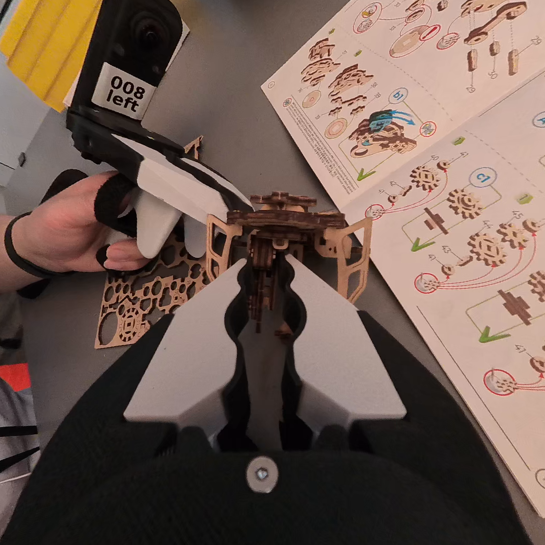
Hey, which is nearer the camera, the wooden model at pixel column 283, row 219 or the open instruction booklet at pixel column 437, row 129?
wooden model
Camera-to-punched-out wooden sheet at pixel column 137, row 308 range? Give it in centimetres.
24.1
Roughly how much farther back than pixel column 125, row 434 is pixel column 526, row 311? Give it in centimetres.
5.4
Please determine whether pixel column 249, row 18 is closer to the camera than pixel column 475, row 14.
No
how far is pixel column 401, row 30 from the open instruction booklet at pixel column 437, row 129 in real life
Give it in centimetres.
8.1
